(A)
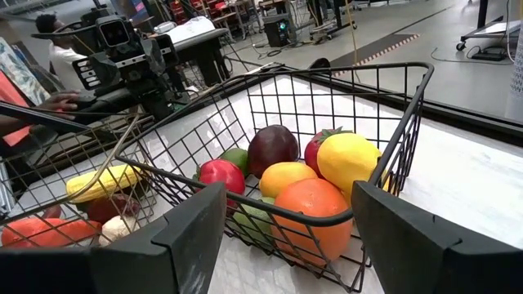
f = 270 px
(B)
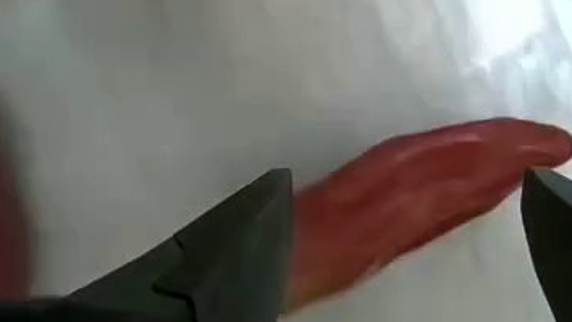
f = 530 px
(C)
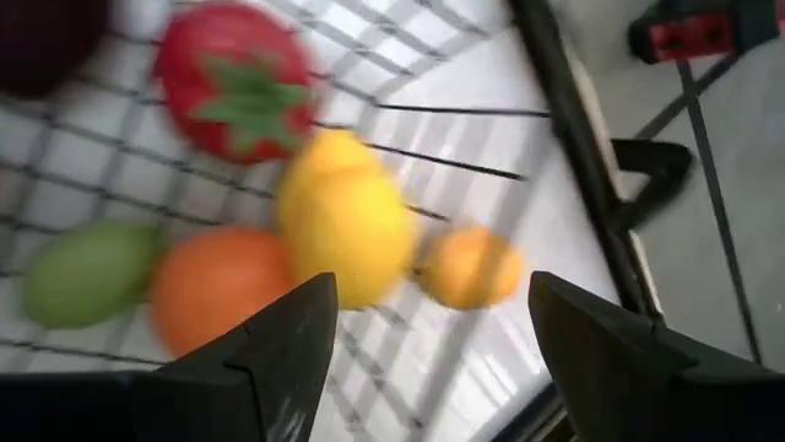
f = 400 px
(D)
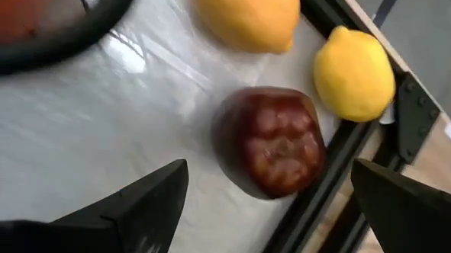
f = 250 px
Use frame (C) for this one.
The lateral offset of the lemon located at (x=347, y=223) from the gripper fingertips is 0.031 m to the left.
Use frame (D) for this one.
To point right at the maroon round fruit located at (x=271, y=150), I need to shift 0.001 m to the right and 0.006 m up.
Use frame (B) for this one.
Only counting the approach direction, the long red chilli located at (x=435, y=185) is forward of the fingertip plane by 0.055 m.
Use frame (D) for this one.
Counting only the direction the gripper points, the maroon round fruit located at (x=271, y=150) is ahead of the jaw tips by 0.007 m.
